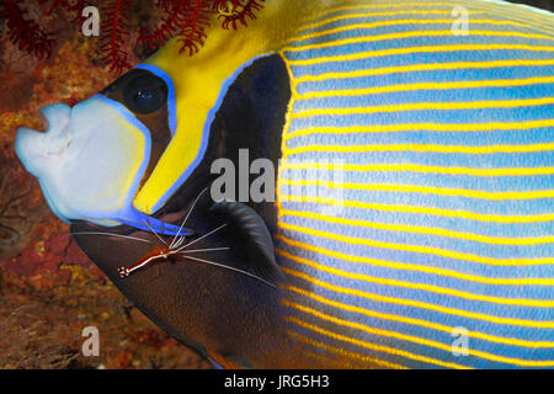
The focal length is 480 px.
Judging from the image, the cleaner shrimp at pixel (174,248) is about 85 mm long.
